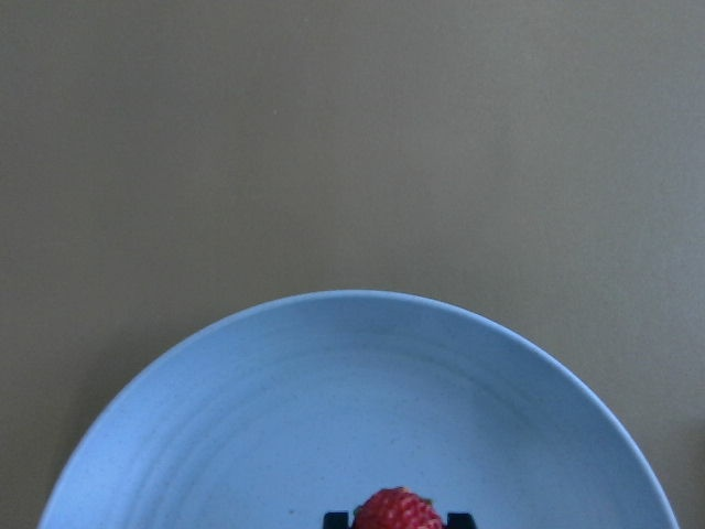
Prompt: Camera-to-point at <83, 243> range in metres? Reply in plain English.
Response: The estimated depth of the point at <83, 243> from the camera is 0.219 meters.

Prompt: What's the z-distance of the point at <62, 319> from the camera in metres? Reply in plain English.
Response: From the viewpoint of this photo, the point at <62, 319> is 0.215 meters away.

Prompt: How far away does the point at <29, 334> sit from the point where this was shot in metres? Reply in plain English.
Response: The point at <29, 334> has a depth from the camera of 0.215 meters.

